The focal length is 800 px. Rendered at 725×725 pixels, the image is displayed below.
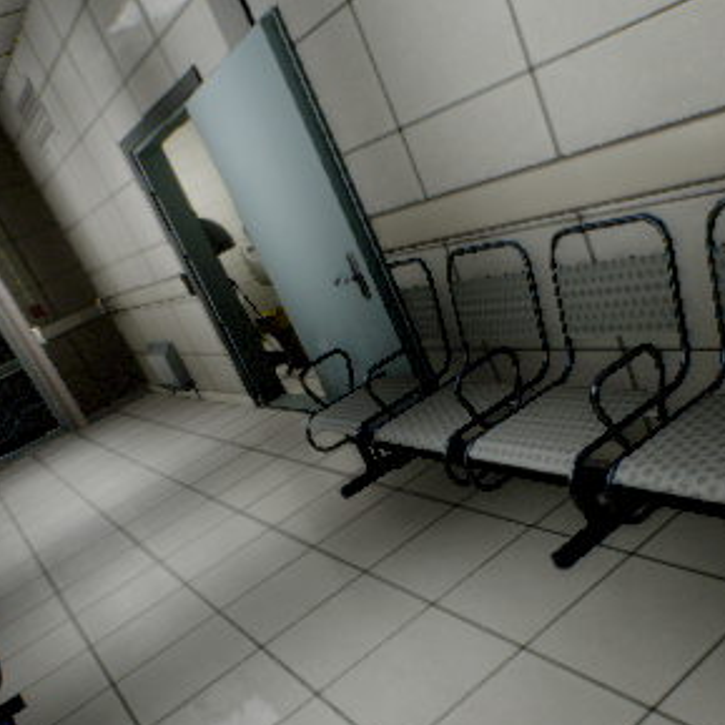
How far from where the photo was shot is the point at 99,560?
4.75 metres

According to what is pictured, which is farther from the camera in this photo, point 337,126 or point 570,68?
point 337,126

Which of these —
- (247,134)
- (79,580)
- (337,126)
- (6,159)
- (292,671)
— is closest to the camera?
(292,671)

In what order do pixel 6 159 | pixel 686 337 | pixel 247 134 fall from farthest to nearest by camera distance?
pixel 6 159
pixel 247 134
pixel 686 337

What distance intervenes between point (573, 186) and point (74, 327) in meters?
7.75

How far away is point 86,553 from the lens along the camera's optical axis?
499cm

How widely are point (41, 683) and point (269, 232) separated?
8.25ft

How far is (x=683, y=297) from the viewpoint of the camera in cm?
251

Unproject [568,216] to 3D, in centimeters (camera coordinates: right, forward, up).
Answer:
(71, 278, 48)

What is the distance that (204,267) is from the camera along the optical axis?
6.32 metres

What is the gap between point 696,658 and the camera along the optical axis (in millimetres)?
1932

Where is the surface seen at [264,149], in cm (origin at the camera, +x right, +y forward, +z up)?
(-44, 401, 98)

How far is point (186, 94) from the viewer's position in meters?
4.81

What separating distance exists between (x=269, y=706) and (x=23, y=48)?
6.24 meters

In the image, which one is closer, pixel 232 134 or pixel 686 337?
pixel 686 337

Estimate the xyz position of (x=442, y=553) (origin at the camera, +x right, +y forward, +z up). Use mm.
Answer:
(319, 3036, -750)

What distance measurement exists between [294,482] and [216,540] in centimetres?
57

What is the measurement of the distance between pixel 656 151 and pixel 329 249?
1.87 meters

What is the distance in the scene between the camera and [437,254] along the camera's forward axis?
3.53m

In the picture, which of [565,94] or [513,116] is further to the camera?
[513,116]

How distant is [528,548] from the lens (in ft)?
9.17

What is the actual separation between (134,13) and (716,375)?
3940 mm

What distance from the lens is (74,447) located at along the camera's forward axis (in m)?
8.54
